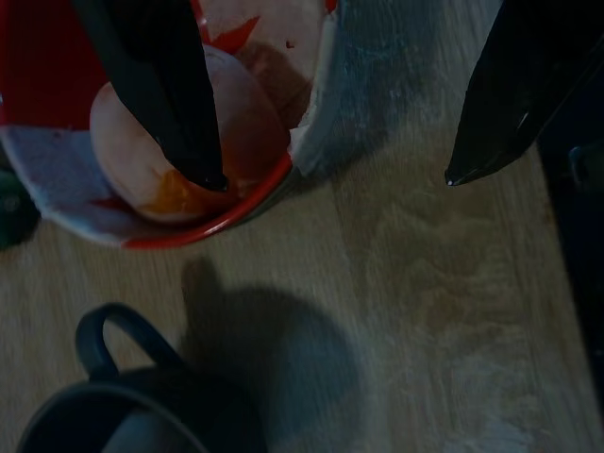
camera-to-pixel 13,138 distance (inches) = 5.5
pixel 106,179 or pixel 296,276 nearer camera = pixel 106,179
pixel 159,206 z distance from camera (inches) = 5.5
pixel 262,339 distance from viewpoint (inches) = 7.6
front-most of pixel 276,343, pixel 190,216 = pixel 190,216
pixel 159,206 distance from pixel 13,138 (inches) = 2.3
